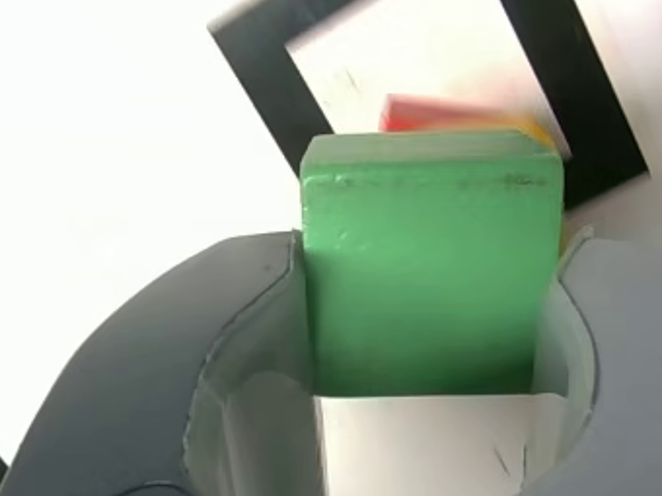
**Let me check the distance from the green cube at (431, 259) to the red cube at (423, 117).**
~13.9 cm

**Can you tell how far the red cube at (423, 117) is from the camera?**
~24.0 cm

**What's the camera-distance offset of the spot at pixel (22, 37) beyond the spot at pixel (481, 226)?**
~13.9 cm

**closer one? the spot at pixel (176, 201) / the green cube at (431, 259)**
the green cube at (431, 259)

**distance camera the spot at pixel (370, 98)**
~24.1 cm

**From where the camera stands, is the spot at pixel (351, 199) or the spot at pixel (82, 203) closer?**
the spot at pixel (351, 199)

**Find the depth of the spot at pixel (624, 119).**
~23.5 cm

